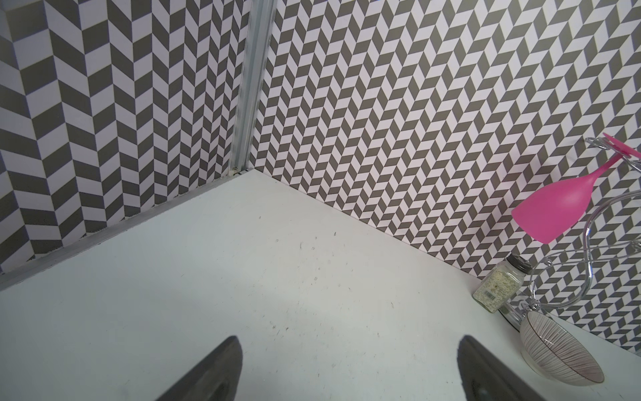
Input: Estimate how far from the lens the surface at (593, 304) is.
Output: 58.0 cm.
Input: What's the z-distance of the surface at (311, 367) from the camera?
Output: 24.0 cm.
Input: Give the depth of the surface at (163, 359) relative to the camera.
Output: 19.6 cm.
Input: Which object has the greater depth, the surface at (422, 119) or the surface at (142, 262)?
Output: The surface at (422, 119).
